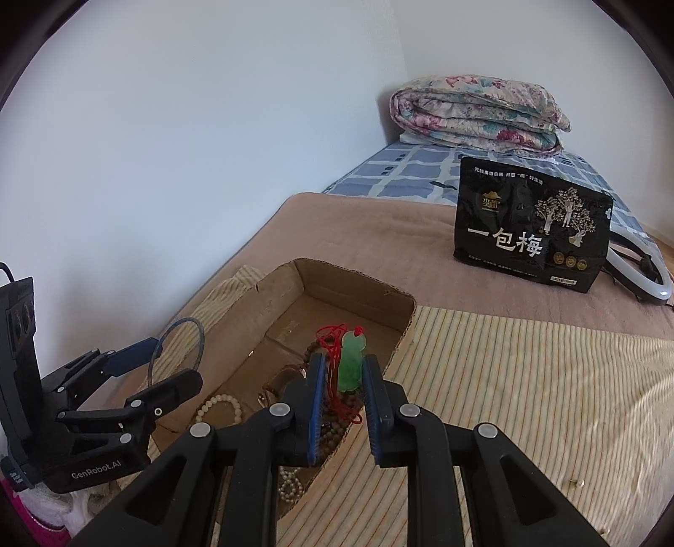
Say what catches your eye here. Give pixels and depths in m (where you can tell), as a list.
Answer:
- green jade pendant (351,362): 0.116 m
- folded floral quilt (476,112): 0.708 m
- red cord (333,337)
- black snack bag (531,236): 0.270 m

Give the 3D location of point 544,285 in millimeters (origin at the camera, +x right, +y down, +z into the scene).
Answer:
(295, -10, 287)

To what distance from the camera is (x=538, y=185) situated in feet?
0.775

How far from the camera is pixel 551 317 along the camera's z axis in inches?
9.75

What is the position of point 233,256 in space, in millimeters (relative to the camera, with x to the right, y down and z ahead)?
(-213, -74, 490)

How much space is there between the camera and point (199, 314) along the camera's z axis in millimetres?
362

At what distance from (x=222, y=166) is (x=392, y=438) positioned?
50.0 cm

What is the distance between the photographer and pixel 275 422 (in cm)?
6.8

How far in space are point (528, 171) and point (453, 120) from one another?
775 mm

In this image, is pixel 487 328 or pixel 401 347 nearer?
pixel 401 347

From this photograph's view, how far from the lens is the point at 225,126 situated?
1.246ft

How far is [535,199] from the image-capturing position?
24.8cm

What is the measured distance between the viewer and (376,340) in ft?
0.912

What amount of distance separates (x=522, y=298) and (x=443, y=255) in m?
0.139

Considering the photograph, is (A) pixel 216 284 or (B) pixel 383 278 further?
(A) pixel 216 284

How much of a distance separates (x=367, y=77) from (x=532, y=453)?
112.4 cm

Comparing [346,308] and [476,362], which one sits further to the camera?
[346,308]

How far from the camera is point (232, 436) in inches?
2.55
